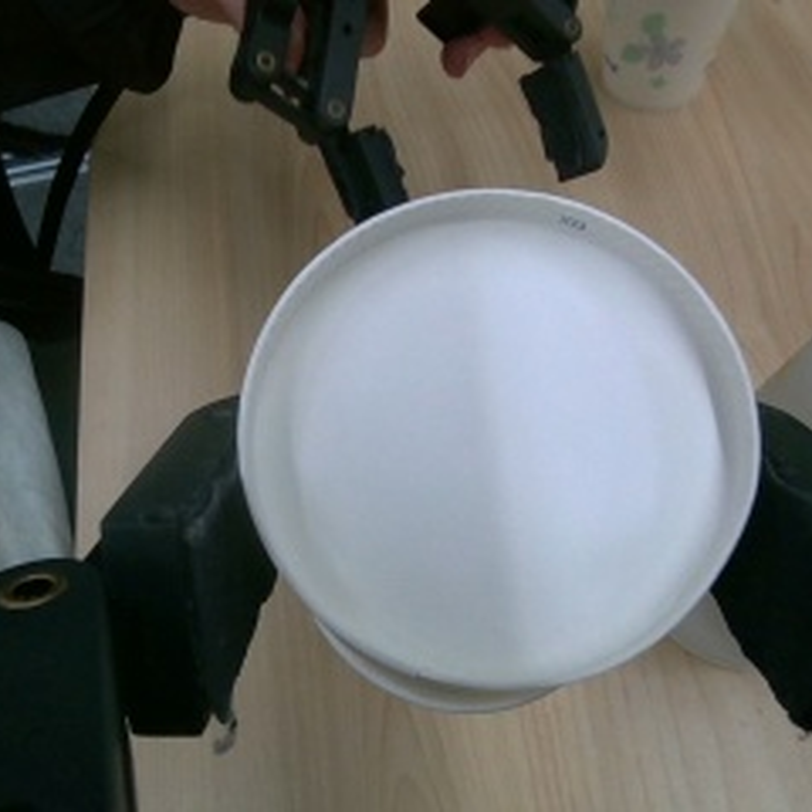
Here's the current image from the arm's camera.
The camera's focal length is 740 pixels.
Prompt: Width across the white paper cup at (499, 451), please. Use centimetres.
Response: 5.3 cm

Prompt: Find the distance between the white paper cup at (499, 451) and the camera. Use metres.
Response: 0.079 m

